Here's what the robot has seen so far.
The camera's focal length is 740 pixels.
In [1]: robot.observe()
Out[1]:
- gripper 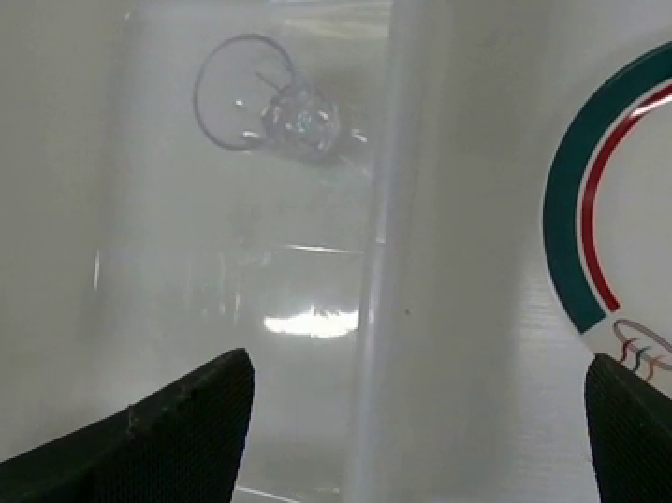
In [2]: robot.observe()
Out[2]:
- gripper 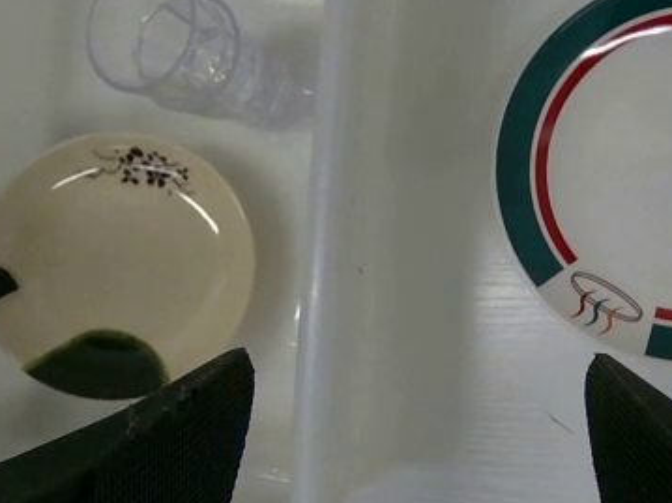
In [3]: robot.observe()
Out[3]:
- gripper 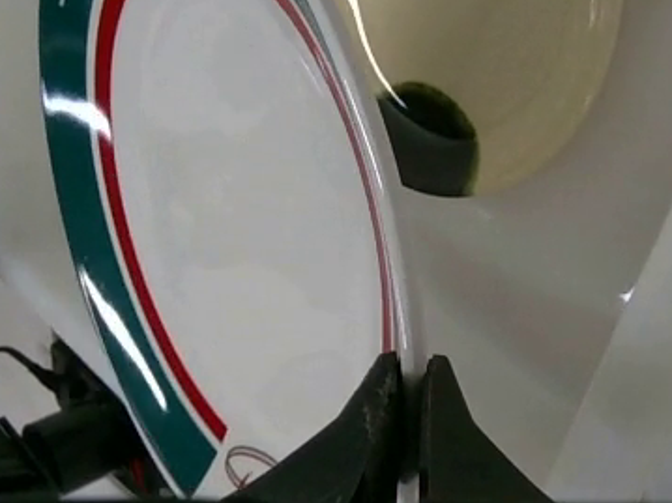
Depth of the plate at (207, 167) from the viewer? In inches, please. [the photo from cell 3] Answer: 8.4 inches
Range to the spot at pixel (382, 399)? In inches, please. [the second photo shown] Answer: 16.5 inches
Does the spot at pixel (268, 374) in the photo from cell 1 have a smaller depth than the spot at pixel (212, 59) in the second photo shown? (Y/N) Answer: N
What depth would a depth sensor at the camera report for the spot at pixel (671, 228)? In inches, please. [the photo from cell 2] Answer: 14.0 inches
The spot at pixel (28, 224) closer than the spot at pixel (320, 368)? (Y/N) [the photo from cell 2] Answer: N
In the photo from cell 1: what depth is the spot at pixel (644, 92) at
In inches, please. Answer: 14.6 inches
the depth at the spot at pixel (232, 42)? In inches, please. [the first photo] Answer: 19.7 inches
